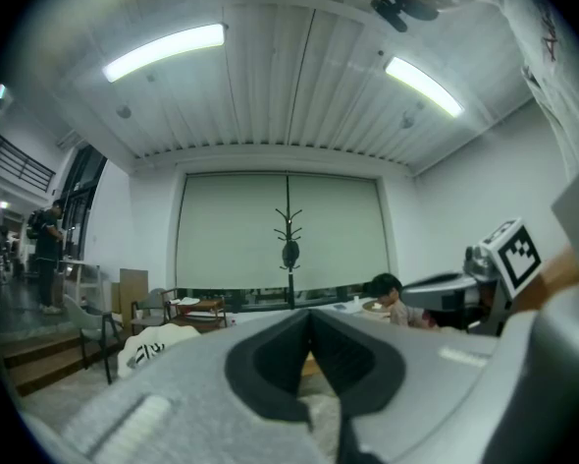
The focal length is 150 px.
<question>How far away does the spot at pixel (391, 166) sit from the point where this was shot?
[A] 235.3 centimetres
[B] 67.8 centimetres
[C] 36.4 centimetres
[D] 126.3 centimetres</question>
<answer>[A]</answer>
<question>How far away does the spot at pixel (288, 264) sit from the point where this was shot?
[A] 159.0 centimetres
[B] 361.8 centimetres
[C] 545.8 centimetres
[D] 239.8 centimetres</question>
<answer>[A]</answer>
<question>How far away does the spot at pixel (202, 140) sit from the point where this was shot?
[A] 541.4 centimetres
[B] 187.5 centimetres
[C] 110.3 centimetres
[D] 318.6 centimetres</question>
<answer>[B]</answer>
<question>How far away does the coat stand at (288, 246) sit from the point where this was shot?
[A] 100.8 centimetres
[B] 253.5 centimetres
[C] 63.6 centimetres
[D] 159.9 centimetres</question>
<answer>[D]</answer>
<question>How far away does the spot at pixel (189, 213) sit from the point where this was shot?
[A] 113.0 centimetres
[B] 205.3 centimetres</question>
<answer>[B]</answer>
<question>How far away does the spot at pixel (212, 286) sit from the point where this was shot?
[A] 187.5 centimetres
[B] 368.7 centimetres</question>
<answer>[A]</answer>
